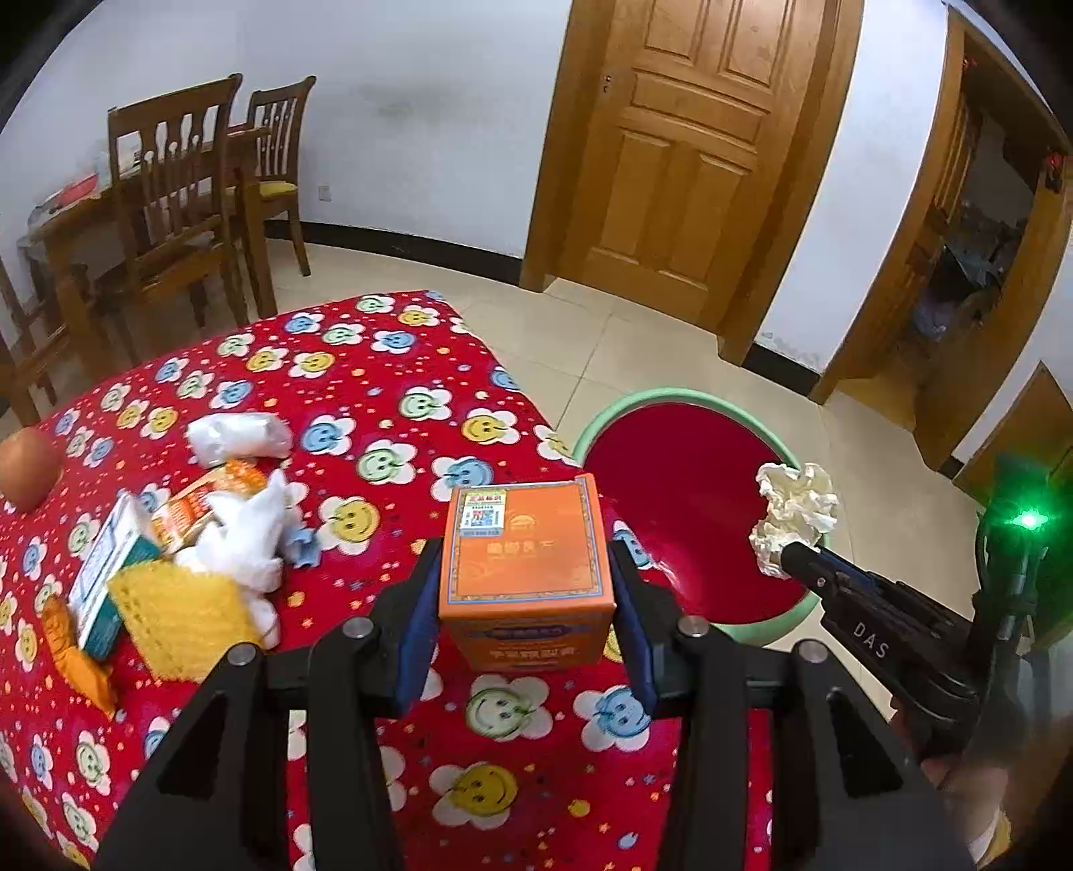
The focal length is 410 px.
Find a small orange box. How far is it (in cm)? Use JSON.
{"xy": [527, 600], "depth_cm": 9.2}
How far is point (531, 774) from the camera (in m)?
0.13
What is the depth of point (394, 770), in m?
0.12
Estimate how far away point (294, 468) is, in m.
0.23
